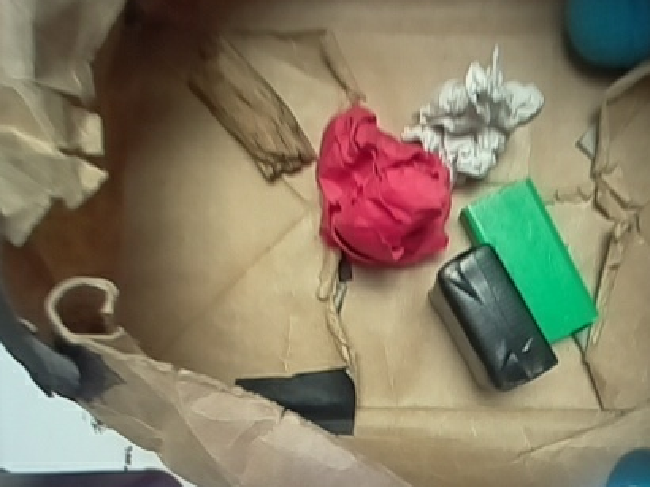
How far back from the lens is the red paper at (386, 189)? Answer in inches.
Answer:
6.2 inches.
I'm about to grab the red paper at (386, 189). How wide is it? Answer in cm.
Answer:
4.5 centimetres.
